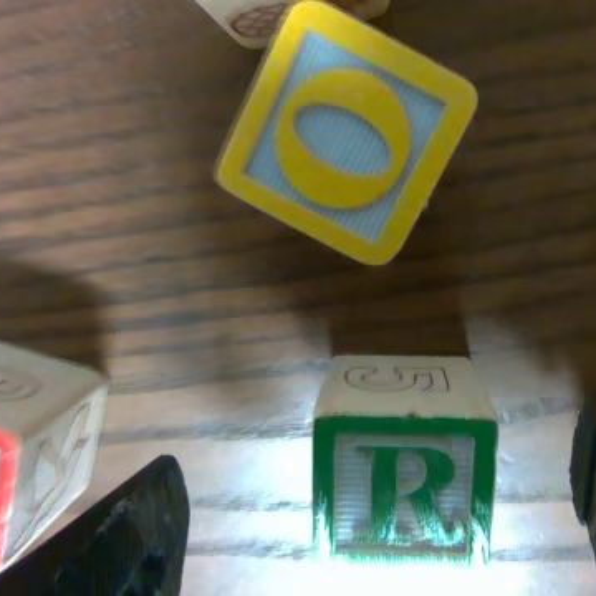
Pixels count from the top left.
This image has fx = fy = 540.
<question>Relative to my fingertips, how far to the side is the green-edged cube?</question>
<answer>7 mm right</answer>
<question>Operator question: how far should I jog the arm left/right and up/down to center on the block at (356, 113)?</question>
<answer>1 mm left, 63 mm up</answer>
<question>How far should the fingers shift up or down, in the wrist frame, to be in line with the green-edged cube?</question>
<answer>18 mm up</answer>
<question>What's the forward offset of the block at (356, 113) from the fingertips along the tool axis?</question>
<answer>8 mm</answer>
